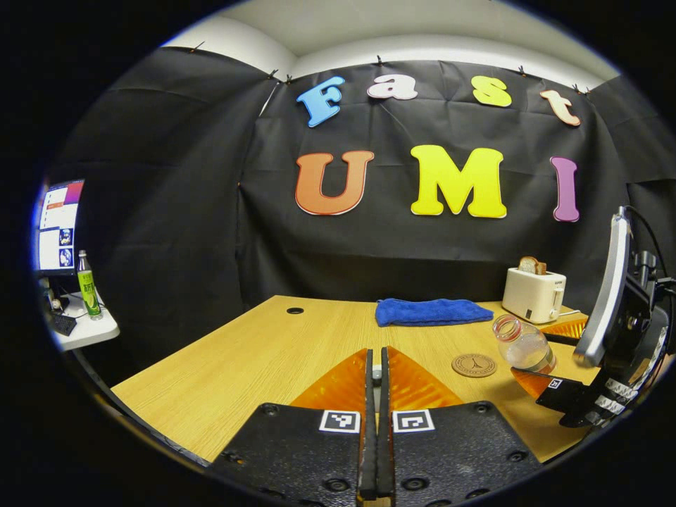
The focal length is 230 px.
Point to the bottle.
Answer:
(523,345)

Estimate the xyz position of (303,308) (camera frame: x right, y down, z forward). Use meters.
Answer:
(-0.111, 0.188, 0.657)

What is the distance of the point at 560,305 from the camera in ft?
1.240

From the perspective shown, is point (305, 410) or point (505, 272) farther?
point (505, 272)

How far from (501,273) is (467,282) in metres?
0.130

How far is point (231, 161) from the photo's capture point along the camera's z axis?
0.754 meters

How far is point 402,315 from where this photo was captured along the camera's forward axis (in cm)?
55.3

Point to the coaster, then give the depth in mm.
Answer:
[473,365], 302 mm

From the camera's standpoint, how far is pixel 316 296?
0.799 m

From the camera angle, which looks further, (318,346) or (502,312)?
(502,312)

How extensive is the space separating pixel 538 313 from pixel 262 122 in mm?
1365

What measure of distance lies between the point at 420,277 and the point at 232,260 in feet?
2.234

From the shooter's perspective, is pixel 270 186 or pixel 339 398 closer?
pixel 339 398

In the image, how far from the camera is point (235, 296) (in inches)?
30.84

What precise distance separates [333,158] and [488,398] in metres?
0.923

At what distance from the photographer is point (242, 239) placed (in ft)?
2.706

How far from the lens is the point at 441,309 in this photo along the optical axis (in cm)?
57.1

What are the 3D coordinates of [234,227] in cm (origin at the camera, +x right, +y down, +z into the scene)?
(-40.4, -11.4, 79.6)

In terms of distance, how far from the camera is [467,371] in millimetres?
287
